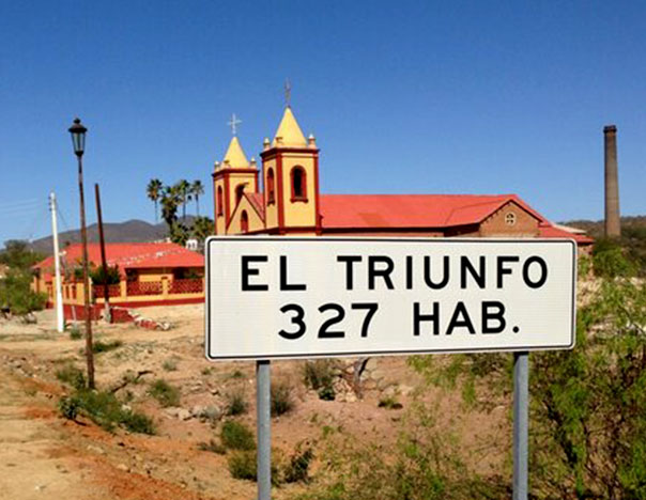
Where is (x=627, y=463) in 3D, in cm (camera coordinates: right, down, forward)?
(330, 231, 712)

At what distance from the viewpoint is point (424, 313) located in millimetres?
2637

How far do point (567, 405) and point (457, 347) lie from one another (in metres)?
5.26

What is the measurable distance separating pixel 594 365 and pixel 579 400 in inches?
16.7

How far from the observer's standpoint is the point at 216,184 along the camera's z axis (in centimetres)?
5081

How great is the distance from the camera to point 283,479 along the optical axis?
479 inches

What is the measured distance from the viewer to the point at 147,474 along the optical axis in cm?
998

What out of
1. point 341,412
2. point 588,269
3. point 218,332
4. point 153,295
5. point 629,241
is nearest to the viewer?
point 218,332

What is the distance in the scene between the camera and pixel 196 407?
59.3 ft

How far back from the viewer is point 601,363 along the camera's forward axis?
7324 millimetres

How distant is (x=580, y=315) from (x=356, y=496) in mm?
3526

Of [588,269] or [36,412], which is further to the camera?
[36,412]

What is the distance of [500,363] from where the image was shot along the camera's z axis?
8.13 meters

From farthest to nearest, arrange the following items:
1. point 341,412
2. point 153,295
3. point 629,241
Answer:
1. point 629,241
2. point 153,295
3. point 341,412

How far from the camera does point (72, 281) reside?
3938cm

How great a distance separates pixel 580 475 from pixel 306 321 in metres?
6.00

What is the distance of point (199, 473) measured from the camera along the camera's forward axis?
1149 centimetres

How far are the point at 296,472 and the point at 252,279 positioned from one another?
10817 mm

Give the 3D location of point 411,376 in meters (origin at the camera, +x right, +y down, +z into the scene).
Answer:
(2.91, 4.18, 21.69)

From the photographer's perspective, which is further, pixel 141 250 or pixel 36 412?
pixel 141 250

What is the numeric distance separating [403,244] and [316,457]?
455 inches

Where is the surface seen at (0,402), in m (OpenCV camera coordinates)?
(-6.54, 3.09, 13.33)
